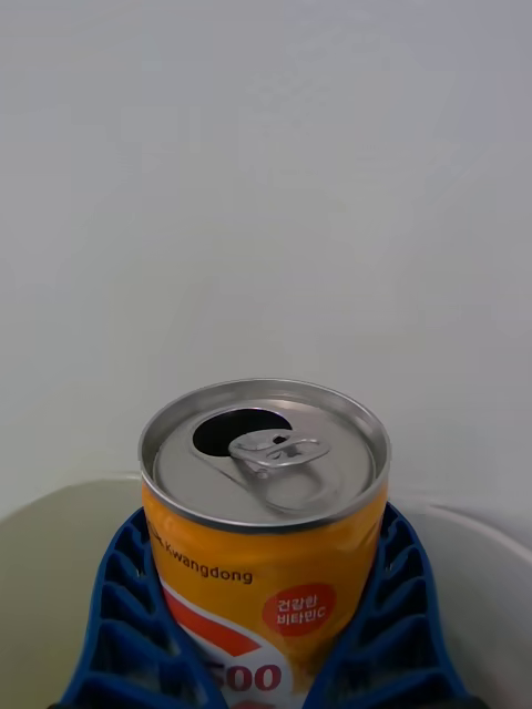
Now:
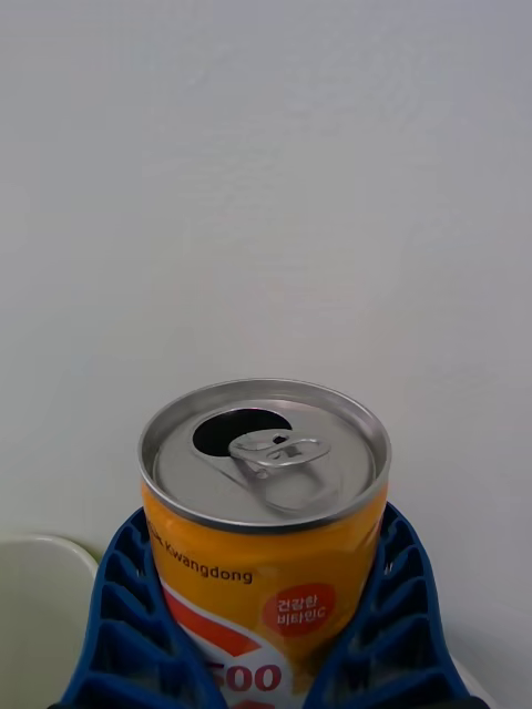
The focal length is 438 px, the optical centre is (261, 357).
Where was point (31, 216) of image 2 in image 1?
[94, 164]
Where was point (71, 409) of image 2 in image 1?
[142, 354]
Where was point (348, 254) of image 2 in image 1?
[422, 168]
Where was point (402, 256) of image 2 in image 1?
[479, 164]
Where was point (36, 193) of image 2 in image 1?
[97, 139]
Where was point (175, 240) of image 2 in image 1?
[242, 173]
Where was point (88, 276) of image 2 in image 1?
[154, 219]
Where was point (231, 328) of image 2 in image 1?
[301, 256]
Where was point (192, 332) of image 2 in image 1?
[262, 265]
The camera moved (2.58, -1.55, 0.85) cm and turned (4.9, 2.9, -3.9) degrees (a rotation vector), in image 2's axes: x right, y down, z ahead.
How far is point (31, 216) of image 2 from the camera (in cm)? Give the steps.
Same point in image 1: (94, 164)
Lens distortion: small
Corrected for the turn = (94, 164) rotated by (-4.9, -2.9, 3.9) degrees = (87, 193)
Disparity in x = 87 - 31 = 56 px
Pixels from centre = 87 - 261 = -174 px
Depth = (focal length * move right - pixels from centre * move ahead) / disparity = (438 * 2.58 - (-174) * 0.85) / 56 = (1130.04 - (-147.9)) / 56 = 1277.94 / 56 = 22.8 cm
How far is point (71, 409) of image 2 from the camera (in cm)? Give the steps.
Same point in image 1: (142, 354)
Lens distortion: small
Corrected for the turn = (142, 354) rotated by (-4.9, -2.9, 3.9) degrees = (117, 383)
Disparity in x = 117 - 71 = 46 px
Pixels from centre = 117 - 261 = -144 px
Depth = (focal length * move right - pixels from centre * move ahead) / disparity = (438 * 2.58 - (-144) * 0.85) / 46 = (1130.04 - (-122.4)) / 46 = 1252.44 / 46 = 27.2 cm
